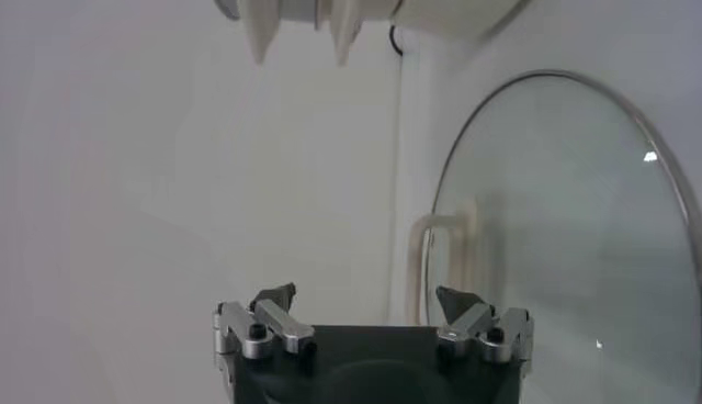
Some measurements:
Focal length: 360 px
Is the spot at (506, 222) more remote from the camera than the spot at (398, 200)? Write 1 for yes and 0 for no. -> 0
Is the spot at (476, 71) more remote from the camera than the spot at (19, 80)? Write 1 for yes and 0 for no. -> 0
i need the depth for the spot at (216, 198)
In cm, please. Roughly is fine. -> I'd say 56cm.
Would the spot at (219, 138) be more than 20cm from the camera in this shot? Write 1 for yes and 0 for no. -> 1
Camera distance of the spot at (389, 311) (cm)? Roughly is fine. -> It's about 55cm away.
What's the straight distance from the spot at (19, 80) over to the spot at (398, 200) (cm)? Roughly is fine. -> roughly 61cm
